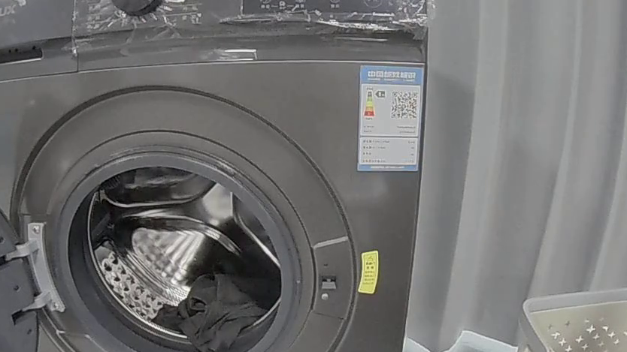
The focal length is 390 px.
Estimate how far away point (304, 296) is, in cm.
46.9
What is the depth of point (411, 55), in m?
0.38
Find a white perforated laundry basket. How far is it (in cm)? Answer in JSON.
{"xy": [584, 342], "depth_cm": 62.2}
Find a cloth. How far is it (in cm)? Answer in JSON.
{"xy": [218, 310], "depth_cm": 56.5}
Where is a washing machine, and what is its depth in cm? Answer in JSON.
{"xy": [178, 210], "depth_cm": 75.3}
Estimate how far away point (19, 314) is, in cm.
42.9
